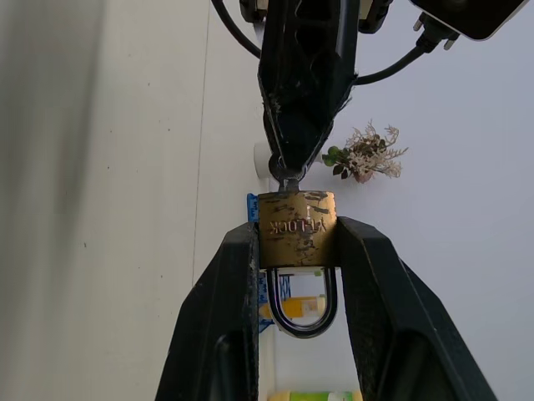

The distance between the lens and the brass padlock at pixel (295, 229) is 0.096 m.
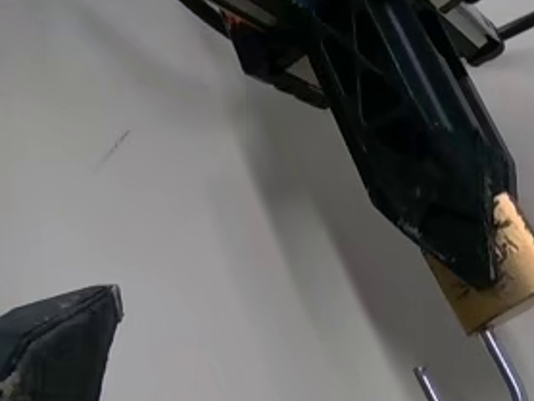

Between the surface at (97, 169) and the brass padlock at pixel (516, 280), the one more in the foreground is the brass padlock at pixel (516, 280).
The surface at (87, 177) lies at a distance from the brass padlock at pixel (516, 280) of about 0.139 m.
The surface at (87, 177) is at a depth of 0.237 m.
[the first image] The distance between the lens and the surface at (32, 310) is 0.141 m.
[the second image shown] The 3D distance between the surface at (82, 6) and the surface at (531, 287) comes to 0.217 m.
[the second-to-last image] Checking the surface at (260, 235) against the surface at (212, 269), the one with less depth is the surface at (212, 269).
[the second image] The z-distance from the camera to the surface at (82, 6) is 0.300 m.
